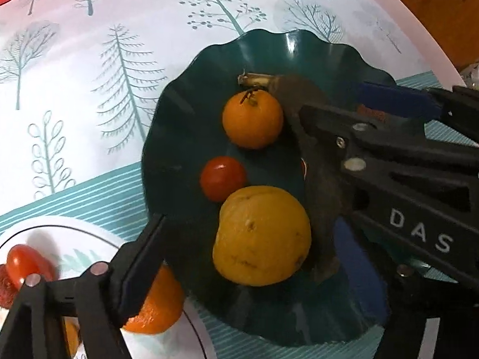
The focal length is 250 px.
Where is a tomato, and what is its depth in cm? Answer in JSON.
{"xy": [222, 176], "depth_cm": 14.0}
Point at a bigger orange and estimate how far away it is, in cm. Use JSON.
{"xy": [160, 312], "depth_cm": 10.3}
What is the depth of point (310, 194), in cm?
14.5
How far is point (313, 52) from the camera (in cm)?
20.7
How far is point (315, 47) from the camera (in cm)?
20.6
